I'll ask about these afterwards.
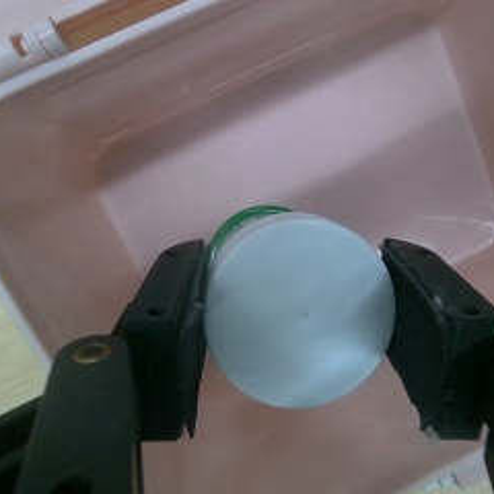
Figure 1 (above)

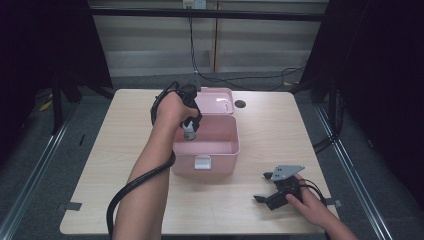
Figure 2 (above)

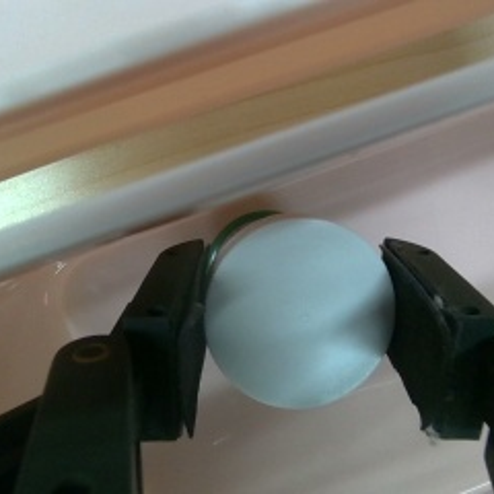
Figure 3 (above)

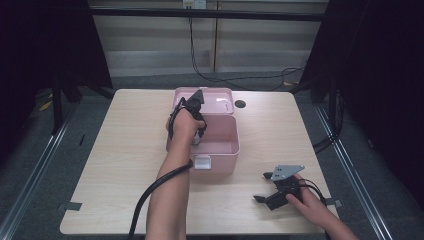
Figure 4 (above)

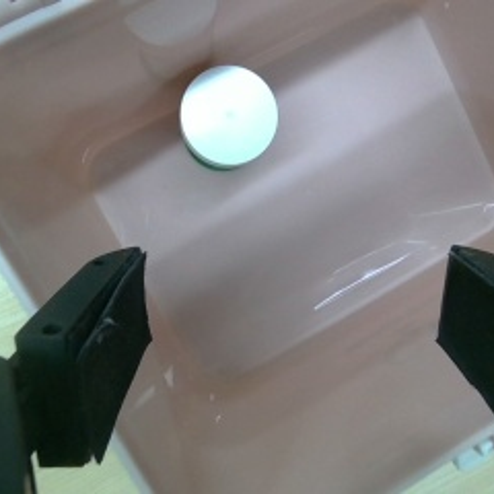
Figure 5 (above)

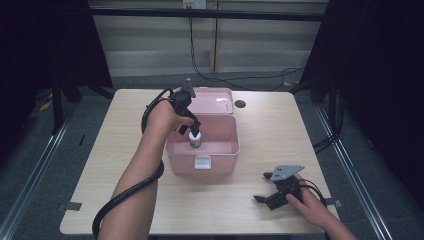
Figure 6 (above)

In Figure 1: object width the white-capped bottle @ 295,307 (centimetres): 3.9
